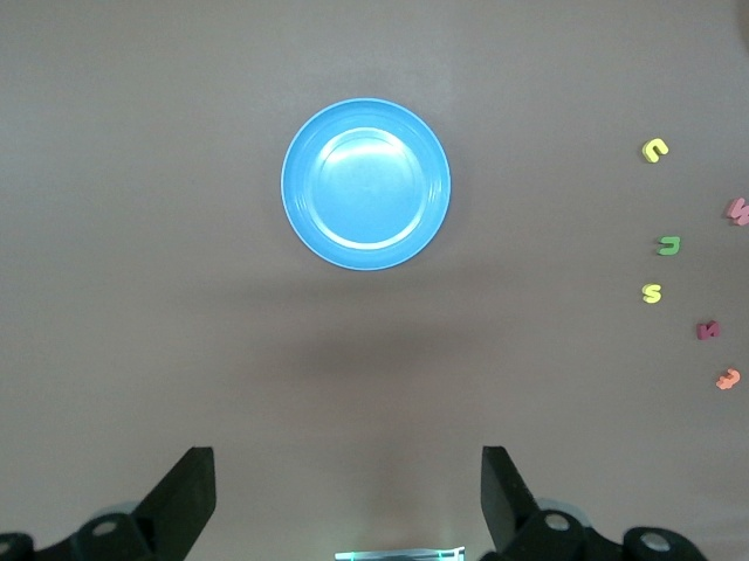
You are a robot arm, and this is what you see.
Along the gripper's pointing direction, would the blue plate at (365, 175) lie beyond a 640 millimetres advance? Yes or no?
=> No
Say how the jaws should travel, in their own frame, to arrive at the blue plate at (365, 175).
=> 5 millimetres to the left, then 160 millimetres up, then 395 millimetres forward
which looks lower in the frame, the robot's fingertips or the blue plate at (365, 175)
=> The robot's fingertips
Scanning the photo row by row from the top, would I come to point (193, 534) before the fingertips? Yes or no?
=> No
